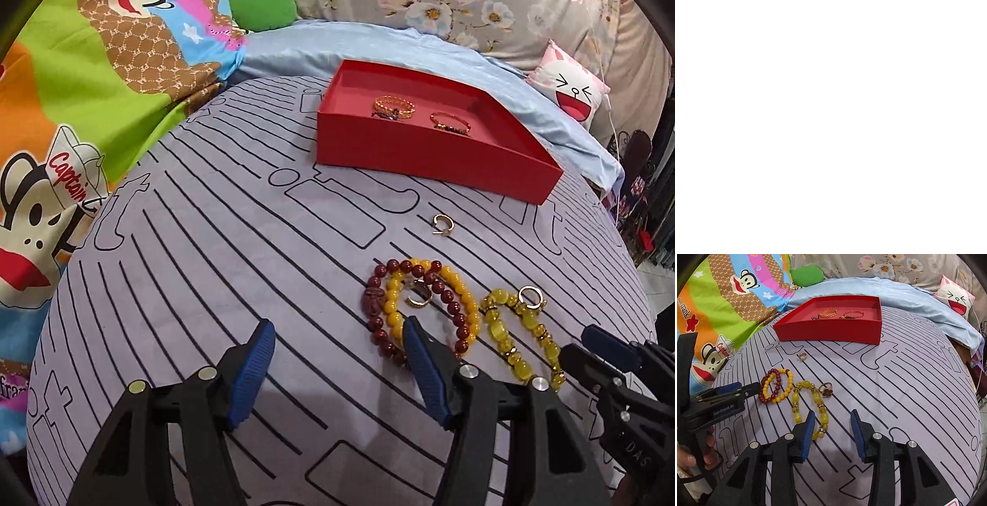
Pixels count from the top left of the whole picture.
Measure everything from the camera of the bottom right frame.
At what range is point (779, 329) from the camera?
242 millimetres

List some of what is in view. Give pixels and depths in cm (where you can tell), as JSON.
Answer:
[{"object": "clover ring", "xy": [825, 389]}, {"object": "orange-yellow bead bracelet", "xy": [785, 389]}, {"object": "dark red bead bracelet", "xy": [768, 388]}, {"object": "red tray", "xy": [832, 331], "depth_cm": 21.6}, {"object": "cartoon cushion", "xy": [956, 300]}, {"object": "lilac cloth", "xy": [900, 389], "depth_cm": 14.9}]

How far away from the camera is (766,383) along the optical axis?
190 millimetres

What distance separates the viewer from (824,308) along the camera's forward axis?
0.382m

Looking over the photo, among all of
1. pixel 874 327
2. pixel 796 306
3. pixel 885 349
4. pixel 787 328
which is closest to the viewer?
pixel 874 327

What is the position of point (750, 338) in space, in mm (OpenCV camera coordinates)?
(-307, -172, 350)

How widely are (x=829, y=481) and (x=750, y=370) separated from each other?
0.858 ft

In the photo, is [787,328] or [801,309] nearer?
[787,328]

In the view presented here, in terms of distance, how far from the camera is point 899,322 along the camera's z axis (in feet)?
0.880

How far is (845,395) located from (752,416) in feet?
0.489

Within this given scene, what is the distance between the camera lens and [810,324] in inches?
8.41

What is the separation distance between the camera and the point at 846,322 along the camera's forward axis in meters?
0.189

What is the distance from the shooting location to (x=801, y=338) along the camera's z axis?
0.821ft

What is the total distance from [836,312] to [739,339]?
0.392m

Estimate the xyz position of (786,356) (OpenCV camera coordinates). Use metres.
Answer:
(-0.096, -0.057, 0.231)

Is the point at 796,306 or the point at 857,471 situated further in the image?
the point at 796,306

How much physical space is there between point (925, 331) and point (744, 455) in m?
0.408

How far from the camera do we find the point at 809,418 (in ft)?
0.339
